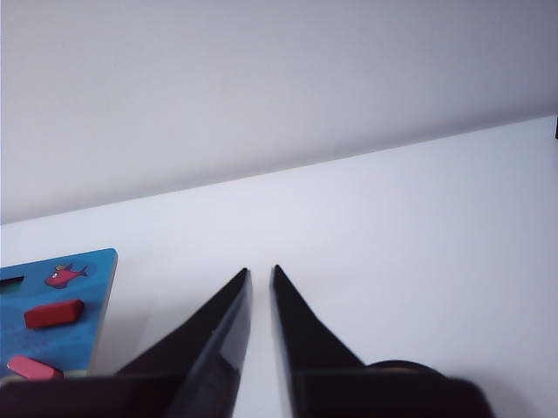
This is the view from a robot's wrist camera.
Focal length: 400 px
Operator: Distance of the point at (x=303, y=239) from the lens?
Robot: 0.380 meters
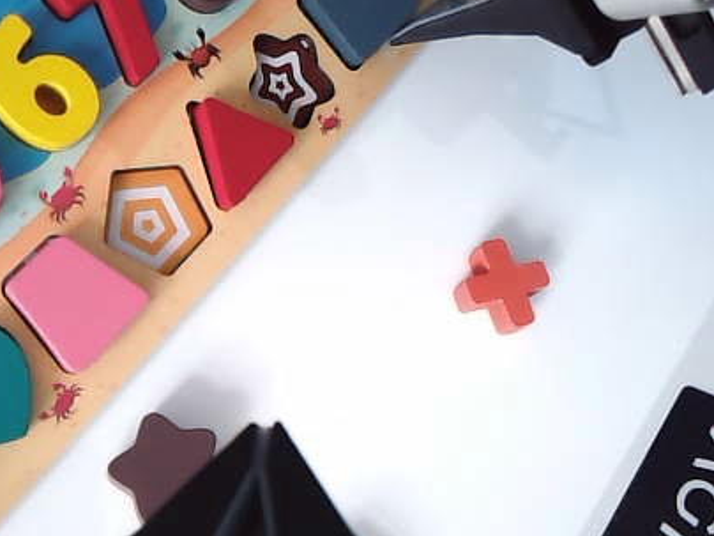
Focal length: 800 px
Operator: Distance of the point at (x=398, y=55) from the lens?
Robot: 0.322 meters
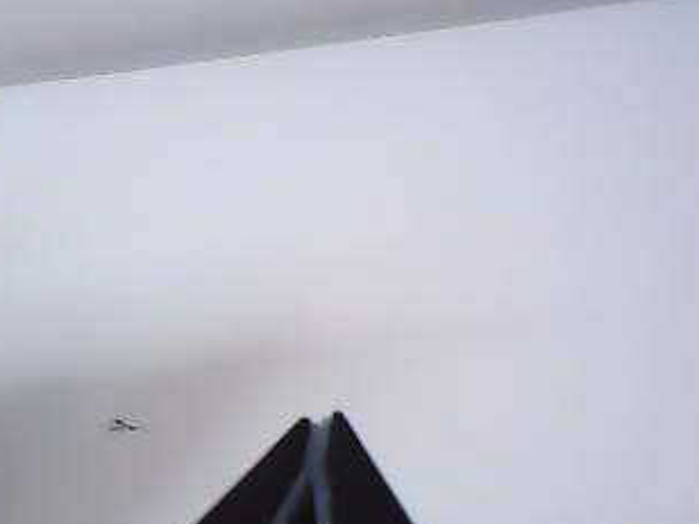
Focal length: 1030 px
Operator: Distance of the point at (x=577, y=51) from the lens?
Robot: 0.483 meters
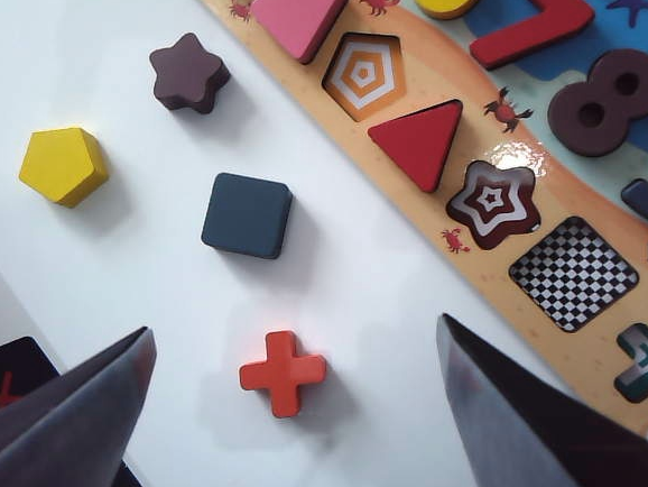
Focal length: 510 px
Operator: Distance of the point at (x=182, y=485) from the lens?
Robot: 0.224 meters
